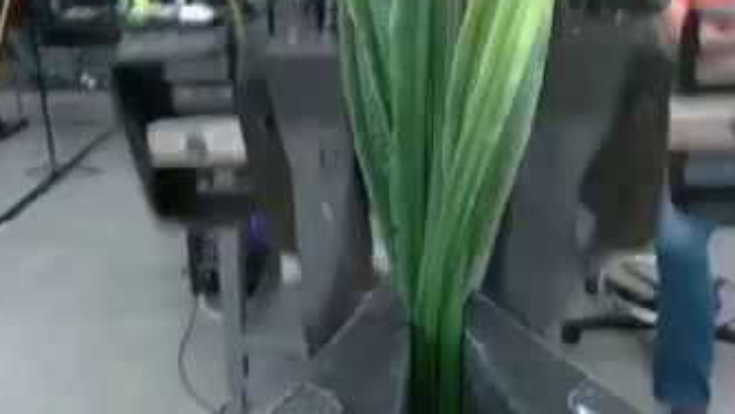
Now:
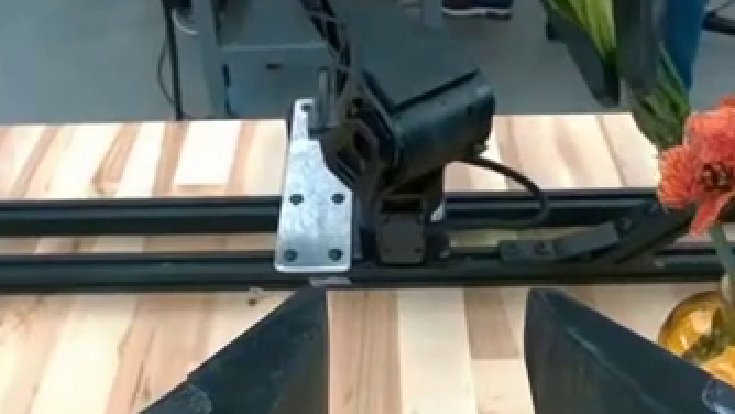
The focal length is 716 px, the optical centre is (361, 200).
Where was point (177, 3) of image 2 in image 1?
[205, 288]
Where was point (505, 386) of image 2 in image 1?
out of view
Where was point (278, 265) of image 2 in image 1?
out of view
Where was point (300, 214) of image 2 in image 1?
out of view
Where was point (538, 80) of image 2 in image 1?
hidden
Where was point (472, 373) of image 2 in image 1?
out of view
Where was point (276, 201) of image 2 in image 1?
out of view
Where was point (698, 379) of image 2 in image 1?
on the gripper
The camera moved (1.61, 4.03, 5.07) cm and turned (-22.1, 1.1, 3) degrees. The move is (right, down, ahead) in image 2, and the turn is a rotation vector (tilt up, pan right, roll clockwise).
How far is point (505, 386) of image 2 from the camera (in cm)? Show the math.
In image 1: out of view, so can't triangulate
Estimated depth ≈ 42.4 cm
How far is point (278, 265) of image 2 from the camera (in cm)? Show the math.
In image 1: out of view, so can't triangulate
Estimated depth ≈ 47.0 cm
